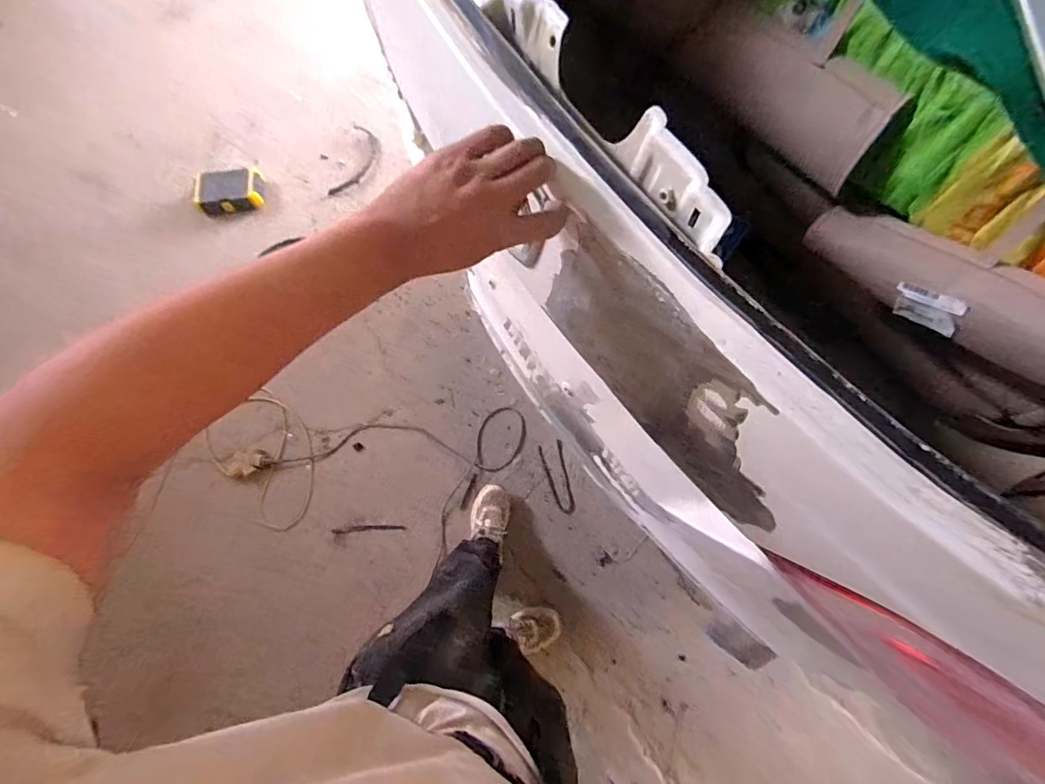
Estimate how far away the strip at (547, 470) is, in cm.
141.2
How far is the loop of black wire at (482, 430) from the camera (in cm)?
145.5
